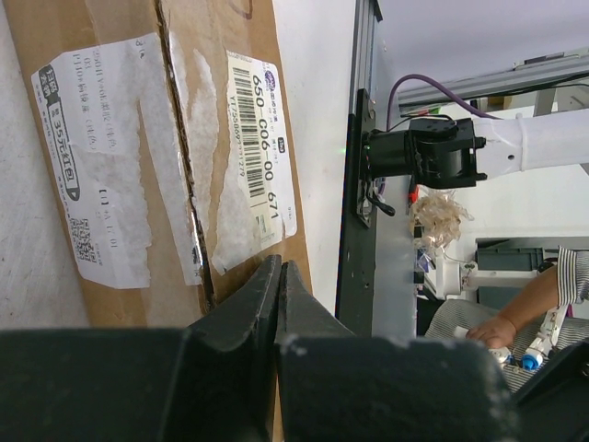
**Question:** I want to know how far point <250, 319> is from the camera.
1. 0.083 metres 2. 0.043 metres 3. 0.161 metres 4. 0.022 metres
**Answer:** 1. 0.083 metres

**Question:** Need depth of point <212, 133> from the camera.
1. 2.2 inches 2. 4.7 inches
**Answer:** 2. 4.7 inches

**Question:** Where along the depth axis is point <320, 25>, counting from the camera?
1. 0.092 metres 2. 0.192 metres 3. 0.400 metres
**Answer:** 3. 0.400 metres

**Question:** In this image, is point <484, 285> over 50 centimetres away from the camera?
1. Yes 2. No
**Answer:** 1. Yes

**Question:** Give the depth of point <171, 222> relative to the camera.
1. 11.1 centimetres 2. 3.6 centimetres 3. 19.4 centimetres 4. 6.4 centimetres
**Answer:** 1. 11.1 centimetres

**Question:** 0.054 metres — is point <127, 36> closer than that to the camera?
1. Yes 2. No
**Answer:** 2. No

